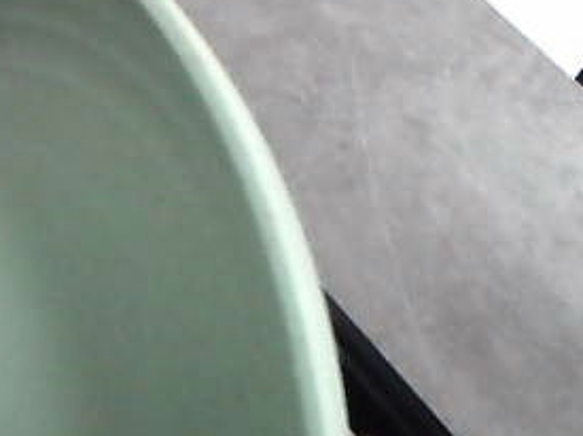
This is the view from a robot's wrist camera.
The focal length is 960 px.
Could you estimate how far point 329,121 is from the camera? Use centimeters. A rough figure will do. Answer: approximately 59 centimeters
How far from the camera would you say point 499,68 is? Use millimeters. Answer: approximately 796 millimeters
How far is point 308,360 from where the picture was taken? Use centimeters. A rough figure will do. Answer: approximately 11 centimeters
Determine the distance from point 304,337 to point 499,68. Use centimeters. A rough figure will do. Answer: approximately 72 centimeters
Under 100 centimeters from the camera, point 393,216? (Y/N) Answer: Y
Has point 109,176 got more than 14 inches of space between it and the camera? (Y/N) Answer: N
